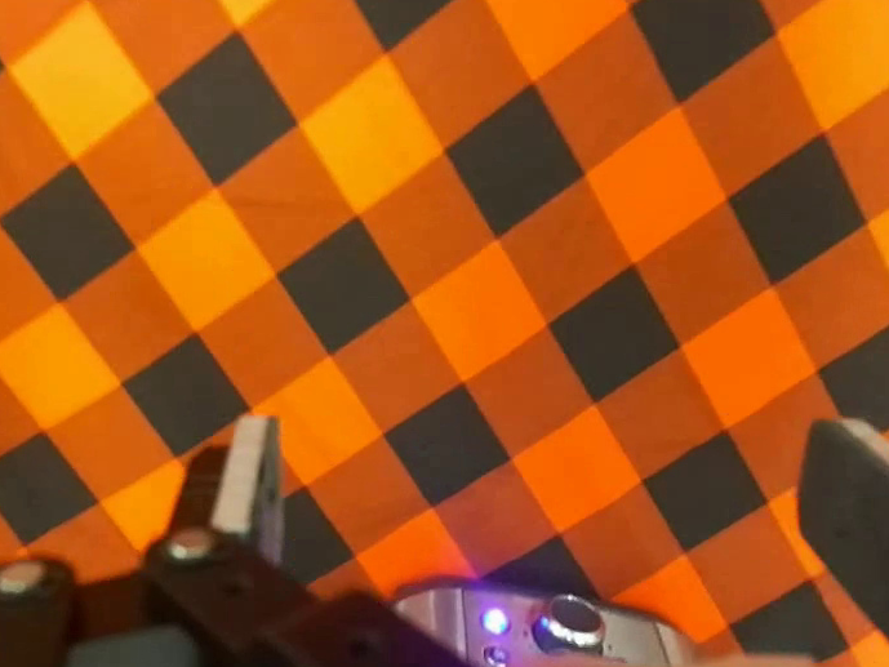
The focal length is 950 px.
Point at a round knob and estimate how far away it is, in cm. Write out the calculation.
Location: (567, 625)
Edges: (536, 623), (604, 623)
Span in pixels = 604 - 536 = 68 px
Real span ≈ 2.7 cm
Distance = focal length × real span / span in pixels = 950 × 2.7 / 68 = 37.7 cm
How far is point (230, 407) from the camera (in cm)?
39.4
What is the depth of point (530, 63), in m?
0.345
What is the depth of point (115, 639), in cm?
11.0
